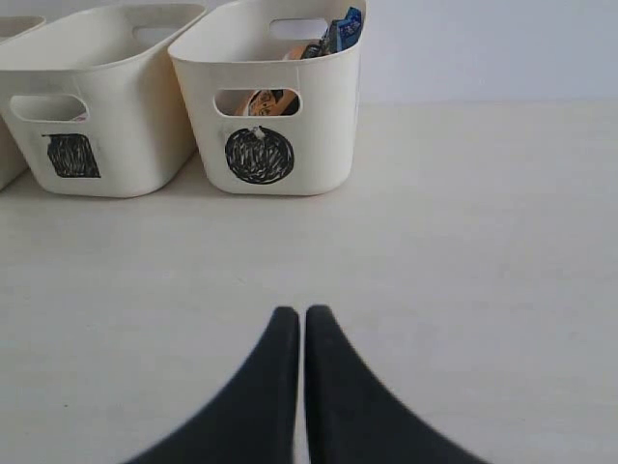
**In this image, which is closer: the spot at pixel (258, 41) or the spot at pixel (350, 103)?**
Pretty sure it's the spot at pixel (350, 103).

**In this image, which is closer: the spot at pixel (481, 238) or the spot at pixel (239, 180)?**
Pretty sure it's the spot at pixel (481, 238).

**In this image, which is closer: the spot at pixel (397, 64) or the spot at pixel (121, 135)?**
Pretty sure it's the spot at pixel (121, 135).

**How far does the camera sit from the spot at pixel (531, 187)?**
The depth is 472 millimetres.

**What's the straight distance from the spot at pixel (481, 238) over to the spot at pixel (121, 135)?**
Around 347 millimetres.

